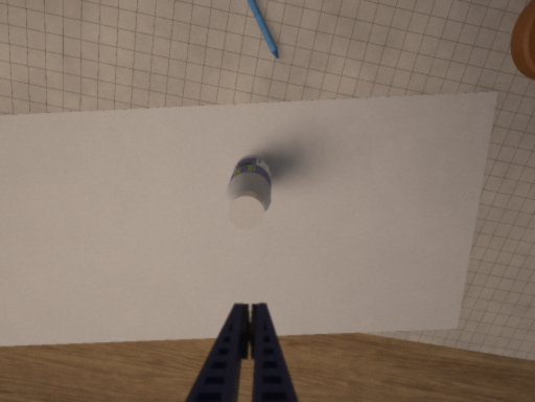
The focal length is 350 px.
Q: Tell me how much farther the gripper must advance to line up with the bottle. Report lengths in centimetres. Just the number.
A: 15.5
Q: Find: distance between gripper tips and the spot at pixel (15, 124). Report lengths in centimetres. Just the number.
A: 38.4
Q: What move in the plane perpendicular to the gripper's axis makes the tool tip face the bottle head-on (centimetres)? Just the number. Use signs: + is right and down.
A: -1.0, -0.4
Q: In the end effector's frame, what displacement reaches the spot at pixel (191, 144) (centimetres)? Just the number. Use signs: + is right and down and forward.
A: -8.1, -2.2, 26.9
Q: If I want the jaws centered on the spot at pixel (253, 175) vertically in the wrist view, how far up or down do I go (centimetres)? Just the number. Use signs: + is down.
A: -1.0
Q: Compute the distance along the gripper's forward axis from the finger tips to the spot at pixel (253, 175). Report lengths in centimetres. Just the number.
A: 18.6
